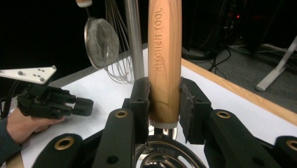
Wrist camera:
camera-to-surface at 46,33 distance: 1.09 meters
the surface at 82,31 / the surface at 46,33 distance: 0.26 meters
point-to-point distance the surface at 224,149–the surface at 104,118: 0.36 meters
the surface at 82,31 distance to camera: 1.25 meters
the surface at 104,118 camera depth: 0.39 meters
